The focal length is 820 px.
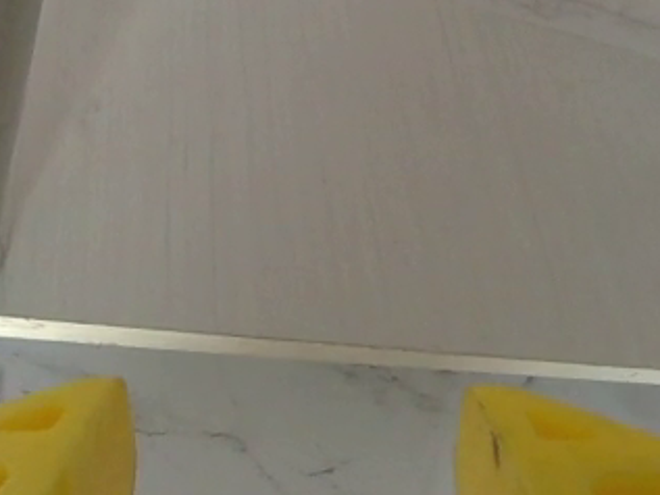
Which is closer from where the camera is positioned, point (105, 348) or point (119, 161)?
point (119, 161)

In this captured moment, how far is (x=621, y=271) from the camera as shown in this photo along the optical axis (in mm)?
377

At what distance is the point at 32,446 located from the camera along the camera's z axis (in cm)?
7.5

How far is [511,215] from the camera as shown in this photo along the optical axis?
1.188ft

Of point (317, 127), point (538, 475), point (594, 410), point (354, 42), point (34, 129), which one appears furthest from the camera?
point (594, 410)

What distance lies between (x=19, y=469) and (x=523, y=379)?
362 mm

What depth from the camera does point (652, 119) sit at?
1.476 ft

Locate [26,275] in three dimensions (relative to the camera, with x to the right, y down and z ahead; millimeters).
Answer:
(-95, 9, 251)

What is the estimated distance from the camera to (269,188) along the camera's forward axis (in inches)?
12.21

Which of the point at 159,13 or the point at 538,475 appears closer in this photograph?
the point at 538,475

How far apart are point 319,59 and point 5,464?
0.999ft

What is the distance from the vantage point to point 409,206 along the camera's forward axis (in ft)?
1.108

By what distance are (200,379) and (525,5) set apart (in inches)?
14.98

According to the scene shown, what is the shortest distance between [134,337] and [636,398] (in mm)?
283

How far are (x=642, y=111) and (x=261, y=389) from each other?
0.263 meters

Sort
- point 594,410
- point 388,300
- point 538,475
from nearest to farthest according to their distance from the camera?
point 538,475 < point 388,300 < point 594,410

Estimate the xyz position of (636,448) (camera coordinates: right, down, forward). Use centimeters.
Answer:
(2.8, 1.8, 7.8)

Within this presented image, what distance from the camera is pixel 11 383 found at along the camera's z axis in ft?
0.979

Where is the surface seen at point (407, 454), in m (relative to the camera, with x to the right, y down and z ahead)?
(0.032, 0.088, 0.359)

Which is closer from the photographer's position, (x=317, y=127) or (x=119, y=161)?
(x=119, y=161)

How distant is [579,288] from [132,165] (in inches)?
7.78

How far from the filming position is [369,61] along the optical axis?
371 millimetres

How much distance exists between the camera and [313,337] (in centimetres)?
28.7
